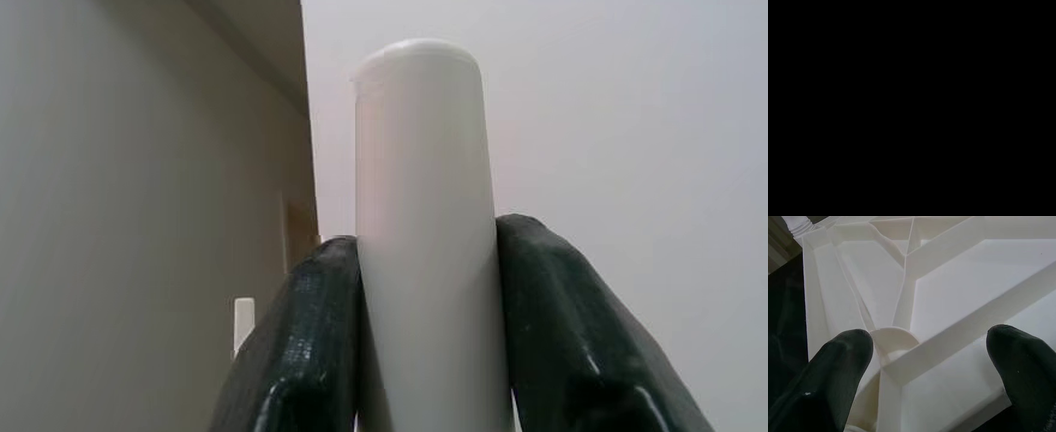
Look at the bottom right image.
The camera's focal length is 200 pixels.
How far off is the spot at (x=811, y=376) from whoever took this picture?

6.1 cm

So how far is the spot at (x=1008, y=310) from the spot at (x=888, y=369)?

8.5 cm

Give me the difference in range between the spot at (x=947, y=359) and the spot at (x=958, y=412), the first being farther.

2.3 cm

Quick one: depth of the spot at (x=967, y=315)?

12.2 cm

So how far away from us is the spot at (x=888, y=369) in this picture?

11.9 cm

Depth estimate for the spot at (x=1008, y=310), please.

12.7 cm

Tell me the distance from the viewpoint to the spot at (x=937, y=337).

12.3 cm

